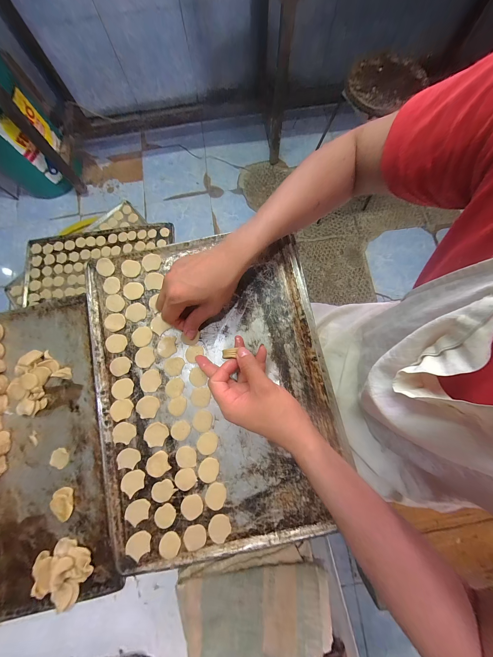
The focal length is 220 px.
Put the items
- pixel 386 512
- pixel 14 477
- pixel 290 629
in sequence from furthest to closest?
1. pixel 14 477
2. pixel 290 629
3. pixel 386 512

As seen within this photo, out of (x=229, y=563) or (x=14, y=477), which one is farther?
(x=14, y=477)

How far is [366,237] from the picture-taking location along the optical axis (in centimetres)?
126.1

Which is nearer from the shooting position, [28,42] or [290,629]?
[290,629]

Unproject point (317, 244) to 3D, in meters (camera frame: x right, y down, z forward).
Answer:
(0.408, -0.478, 1.254)

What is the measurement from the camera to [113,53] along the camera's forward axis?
129.2 centimetres

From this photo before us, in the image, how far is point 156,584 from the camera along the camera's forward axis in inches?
12.55

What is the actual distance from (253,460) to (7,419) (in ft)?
1.367

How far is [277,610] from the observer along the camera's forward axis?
282 mm

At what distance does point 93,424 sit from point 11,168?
1752 mm

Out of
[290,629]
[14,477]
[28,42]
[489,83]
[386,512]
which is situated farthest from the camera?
[28,42]

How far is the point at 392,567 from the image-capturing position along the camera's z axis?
21.3 cm

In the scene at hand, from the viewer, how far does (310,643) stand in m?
0.273

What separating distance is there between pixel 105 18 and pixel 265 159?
1.092 meters

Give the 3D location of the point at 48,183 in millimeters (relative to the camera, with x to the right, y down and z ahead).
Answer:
(-1205, -886, 1335)

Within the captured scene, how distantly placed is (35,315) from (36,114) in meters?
1.514

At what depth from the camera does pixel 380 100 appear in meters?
0.771

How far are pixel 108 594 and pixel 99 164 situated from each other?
6.727 ft

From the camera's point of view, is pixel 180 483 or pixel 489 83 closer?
pixel 489 83

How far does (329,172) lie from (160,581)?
2.065 ft

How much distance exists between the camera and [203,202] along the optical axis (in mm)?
1321

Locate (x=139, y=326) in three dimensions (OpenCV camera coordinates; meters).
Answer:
(-0.171, -0.004, 0.349)

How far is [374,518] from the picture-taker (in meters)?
0.229
